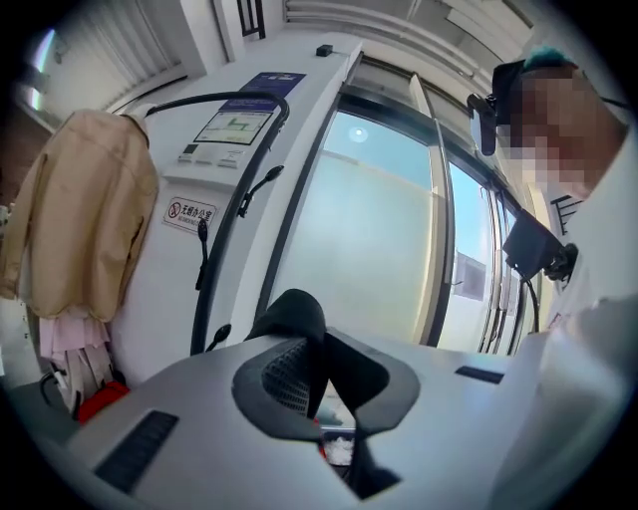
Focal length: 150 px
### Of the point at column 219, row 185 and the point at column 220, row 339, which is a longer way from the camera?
It's the point at column 219, row 185.

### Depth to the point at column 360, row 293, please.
Roughly 79.6 cm from the viewpoint.

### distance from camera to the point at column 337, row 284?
I'd estimate 79.1 cm.

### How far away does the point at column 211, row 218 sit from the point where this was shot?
The point at column 211, row 218 sits about 45.7 cm away.

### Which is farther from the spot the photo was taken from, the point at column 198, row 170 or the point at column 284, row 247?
It would be the point at column 284, row 247.

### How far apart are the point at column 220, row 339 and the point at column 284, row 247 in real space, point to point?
Roughly 59.7 cm in a straight line.

